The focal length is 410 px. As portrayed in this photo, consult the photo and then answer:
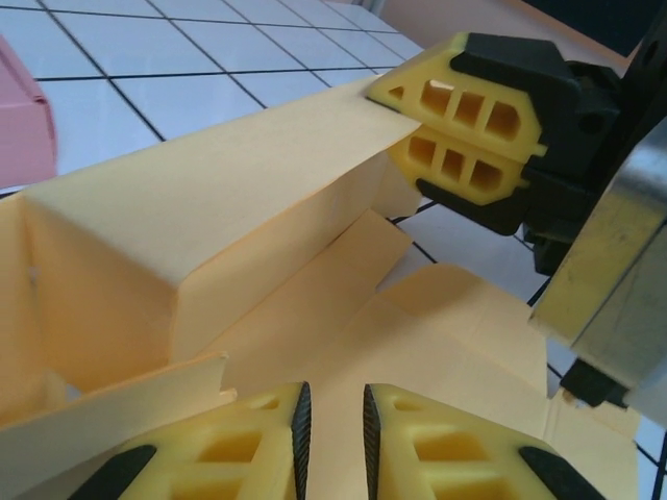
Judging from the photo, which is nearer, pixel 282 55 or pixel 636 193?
pixel 636 193

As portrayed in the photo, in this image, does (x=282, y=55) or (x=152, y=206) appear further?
(x=282, y=55)

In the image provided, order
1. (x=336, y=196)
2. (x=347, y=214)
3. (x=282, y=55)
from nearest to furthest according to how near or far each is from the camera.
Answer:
(x=336, y=196) → (x=347, y=214) → (x=282, y=55)

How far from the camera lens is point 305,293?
21.4 centimetres

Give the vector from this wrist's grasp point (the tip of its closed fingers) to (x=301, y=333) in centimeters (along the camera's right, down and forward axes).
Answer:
(-1.6, 0.4, 10.2)

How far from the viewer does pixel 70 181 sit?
7.6 cm

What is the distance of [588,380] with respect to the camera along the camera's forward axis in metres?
0.085

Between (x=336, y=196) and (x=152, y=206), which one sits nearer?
(x=152, y=206)

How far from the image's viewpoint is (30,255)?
0.077 meters

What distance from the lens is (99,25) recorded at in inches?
13.05

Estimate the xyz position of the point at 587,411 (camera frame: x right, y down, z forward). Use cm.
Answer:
(13.6, 8.5, 21.7)

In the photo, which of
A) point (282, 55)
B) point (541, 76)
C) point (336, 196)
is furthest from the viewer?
point (282, 55)

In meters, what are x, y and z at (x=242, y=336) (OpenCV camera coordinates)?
(-0.040, 0.038, 0.184)

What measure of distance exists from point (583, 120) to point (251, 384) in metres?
0.150

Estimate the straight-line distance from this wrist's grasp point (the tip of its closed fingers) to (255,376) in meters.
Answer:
0.088

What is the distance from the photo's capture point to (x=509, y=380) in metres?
0.215

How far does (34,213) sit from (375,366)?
0.157m

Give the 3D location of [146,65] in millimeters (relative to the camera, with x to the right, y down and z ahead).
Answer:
(-143, -145, 315)

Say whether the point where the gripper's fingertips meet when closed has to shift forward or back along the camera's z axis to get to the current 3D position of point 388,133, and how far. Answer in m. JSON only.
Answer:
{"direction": "forward", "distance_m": 0.034}

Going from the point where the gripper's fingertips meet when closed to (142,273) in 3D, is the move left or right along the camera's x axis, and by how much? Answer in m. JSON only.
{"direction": "left", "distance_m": 0.032}

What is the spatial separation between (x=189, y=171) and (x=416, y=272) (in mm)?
188

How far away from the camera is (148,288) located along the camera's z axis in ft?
0.221

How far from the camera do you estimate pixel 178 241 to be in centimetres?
7.1

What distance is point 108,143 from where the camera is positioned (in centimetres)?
24.1

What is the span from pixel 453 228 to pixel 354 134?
20.2 cm

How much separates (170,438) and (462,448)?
0.049 metres

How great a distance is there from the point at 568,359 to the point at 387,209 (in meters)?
0.146
